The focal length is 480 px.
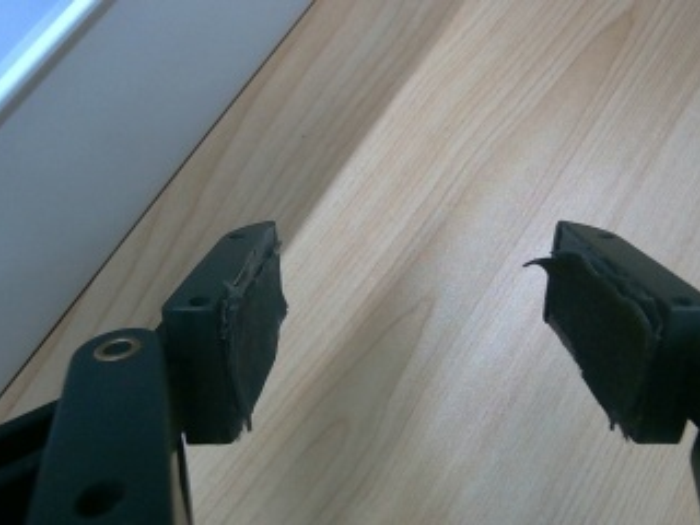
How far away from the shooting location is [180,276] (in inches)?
6.19

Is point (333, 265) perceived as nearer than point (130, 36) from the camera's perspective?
No

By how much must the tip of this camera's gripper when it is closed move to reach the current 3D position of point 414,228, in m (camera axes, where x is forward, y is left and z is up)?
(0.056, -0.011, 0.007)

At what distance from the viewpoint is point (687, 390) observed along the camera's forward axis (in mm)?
72

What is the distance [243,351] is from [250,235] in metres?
0.03

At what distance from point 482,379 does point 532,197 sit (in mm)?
67

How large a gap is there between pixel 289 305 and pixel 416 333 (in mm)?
43

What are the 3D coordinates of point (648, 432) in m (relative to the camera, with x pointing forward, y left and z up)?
(0.075, -0.050, -0.028)

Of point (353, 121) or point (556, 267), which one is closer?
point (556, 267)

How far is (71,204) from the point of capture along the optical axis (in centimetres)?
11.8

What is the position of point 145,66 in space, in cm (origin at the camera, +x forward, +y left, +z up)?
(11.1, 4.6, 4.4)

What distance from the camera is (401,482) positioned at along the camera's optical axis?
148 mm

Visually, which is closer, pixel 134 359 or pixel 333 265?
pixel 134 359

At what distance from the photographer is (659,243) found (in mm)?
165

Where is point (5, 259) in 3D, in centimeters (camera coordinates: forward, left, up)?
(10.9, 7.5, 0.1)

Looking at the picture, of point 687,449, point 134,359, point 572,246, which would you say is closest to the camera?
point 134,359

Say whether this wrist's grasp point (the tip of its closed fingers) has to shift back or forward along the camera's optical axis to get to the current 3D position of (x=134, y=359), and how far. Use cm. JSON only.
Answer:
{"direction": "back", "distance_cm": 3.6}

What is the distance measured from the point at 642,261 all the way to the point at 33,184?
0.394 feet

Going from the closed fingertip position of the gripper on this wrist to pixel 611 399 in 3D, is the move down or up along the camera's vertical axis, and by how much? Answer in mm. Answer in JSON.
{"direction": "down", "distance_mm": 29}

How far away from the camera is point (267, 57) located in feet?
0.56

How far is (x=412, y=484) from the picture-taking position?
0.485 ft

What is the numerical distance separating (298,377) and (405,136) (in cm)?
9.1

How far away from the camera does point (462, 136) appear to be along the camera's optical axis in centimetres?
17.0

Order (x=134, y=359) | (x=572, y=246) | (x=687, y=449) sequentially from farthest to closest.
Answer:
(x=687, y=449) > (x=572, y=246) > (x=134, y=359)

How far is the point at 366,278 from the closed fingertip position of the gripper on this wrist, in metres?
0.05

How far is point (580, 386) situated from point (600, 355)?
0.265 ft

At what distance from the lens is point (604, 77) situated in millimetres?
177
